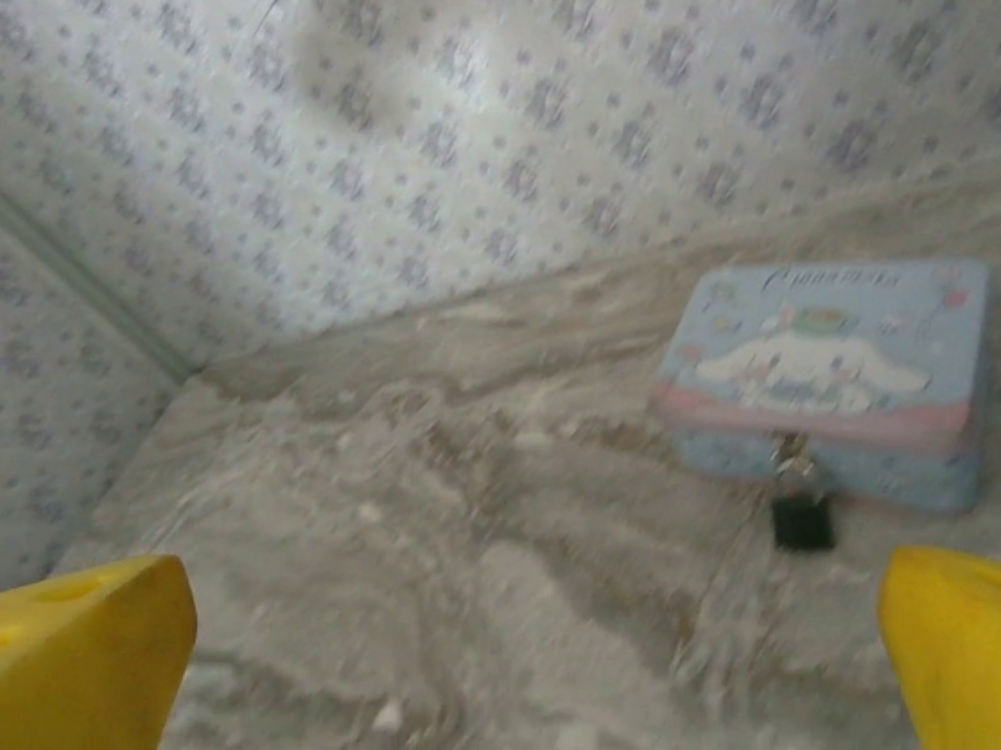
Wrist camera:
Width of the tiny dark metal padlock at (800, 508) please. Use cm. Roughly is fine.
3
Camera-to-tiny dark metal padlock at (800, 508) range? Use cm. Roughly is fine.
39
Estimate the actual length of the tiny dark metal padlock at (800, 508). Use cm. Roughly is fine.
7
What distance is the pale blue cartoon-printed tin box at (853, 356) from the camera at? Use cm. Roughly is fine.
39
